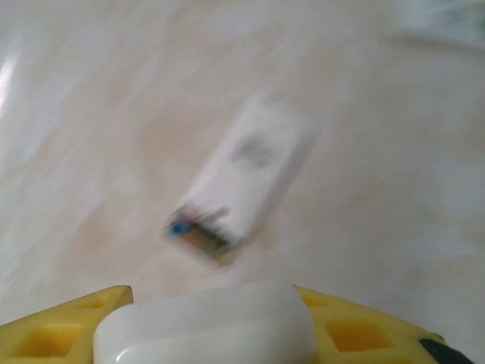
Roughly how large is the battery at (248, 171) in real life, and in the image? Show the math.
Physical span ~ 12.6 cm
Edge pixels: (197, 249), (290, 110)
Span in pixels = sqrt((290 - 197)**2 + (249 - 110)**2) = 167 px
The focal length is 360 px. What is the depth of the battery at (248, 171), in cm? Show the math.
Distance from the camera = focal length * physical span / span in pixels = 360 * 12.6 / 167 = 27.2 cm
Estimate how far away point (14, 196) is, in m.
0.23
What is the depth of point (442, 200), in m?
0.29
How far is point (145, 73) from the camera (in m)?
0.26
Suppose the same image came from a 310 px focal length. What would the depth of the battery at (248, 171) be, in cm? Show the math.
Distance from the camera = focal length * physical span / span in pixels = 310 * 12.6 / 167 = 23.4 cm
